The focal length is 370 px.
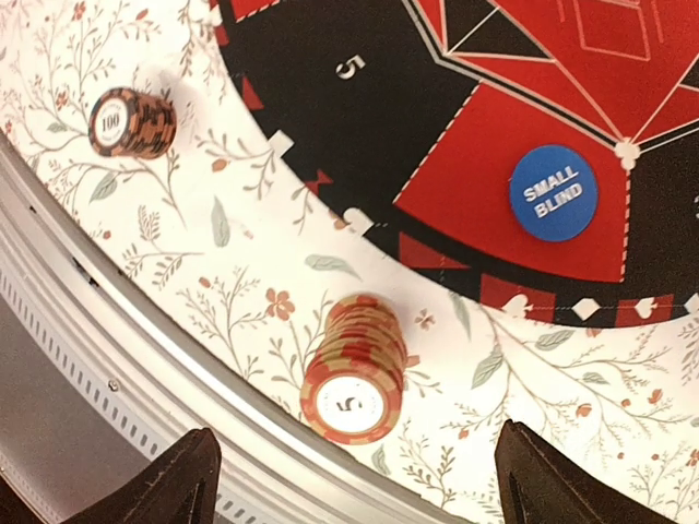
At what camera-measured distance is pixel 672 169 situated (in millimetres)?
151

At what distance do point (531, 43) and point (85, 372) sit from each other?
38.7cm

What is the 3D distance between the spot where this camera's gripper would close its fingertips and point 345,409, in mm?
43

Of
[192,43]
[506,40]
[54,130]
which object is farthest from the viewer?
[54,130]

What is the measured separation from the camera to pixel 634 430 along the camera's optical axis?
0.183m

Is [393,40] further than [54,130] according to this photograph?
No

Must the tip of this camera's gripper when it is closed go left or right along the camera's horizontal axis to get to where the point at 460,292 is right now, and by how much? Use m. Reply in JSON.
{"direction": "right", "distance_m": 0.054}

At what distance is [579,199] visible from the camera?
163 mm

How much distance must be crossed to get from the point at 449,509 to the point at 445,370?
0.379 feet

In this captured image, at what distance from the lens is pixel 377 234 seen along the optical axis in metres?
0.187

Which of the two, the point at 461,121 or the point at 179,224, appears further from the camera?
the point at 179,224

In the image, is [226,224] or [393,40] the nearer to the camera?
[393,40]

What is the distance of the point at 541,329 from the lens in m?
0.183

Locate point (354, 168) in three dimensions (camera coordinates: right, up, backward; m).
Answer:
(0.001, 0.046, -0.183)

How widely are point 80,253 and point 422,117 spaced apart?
25.2cm

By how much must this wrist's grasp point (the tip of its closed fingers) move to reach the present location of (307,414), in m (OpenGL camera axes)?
(-0.019, -0.009, -0.046)

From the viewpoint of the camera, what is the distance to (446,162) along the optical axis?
17.5cm

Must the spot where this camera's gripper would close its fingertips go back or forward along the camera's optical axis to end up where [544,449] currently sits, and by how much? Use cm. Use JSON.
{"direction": "back", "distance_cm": 2.1}

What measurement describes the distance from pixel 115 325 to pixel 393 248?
20.6cm

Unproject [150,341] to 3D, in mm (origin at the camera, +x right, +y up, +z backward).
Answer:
(-139, -56, -228)

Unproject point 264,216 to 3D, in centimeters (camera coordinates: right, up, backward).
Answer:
(-4.7, 2.3, -19.8)

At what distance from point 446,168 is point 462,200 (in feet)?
0.058

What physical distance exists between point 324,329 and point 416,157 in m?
0.104

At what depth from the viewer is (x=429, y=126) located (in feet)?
0.567

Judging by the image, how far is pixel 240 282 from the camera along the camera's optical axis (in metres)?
0.208

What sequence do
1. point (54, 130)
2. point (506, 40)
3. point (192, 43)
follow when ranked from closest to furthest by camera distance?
point (506, 40)
point (192, 43)
point (54, 130)

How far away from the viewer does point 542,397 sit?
19.0 centimetres
